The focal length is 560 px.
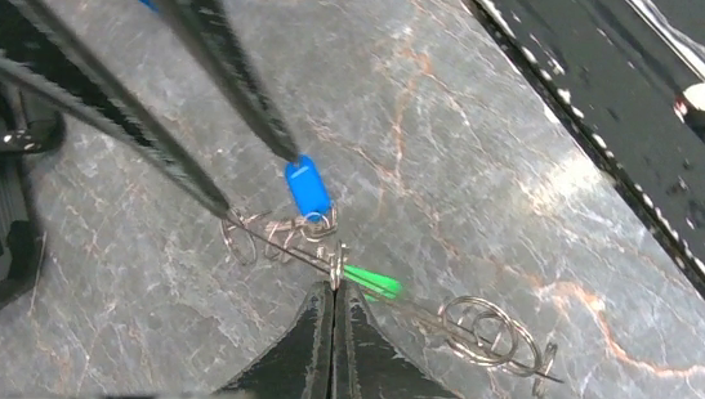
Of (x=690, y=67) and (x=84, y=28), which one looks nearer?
(x=690, y=67)

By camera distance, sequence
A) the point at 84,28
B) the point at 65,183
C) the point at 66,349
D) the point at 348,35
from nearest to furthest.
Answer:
the point at 348,35, the point at 66,349, the point at 65,183, the point at 84,28

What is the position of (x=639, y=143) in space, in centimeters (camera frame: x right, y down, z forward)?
(15.4, -3.0, 30.2)

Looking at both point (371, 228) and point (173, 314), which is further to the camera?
point (173, 314)

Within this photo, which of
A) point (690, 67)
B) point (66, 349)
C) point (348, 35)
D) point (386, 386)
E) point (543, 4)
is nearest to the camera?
point (386, 386)

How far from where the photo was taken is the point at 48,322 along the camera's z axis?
437mm

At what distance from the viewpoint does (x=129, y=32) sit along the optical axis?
0.470m

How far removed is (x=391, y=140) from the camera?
14.06 inches

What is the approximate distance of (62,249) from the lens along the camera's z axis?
447 mm

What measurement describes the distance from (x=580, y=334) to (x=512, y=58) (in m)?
0.166

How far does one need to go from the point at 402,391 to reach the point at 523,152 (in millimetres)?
268

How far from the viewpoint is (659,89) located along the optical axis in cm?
30.4

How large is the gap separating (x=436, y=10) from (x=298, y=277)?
0.194m

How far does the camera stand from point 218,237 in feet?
1.286

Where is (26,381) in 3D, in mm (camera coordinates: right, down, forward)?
(-262, 146, 433)

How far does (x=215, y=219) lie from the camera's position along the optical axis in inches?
15.60

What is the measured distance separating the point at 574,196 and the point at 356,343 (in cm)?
24.3

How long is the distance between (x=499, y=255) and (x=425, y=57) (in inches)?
5.32

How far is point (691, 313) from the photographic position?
0.276m

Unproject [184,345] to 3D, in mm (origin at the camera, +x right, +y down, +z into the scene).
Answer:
(-118, 102, 383)

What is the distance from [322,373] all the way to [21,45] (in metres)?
0.083

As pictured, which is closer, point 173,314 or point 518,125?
point 518,125

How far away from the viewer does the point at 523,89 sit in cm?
33.2
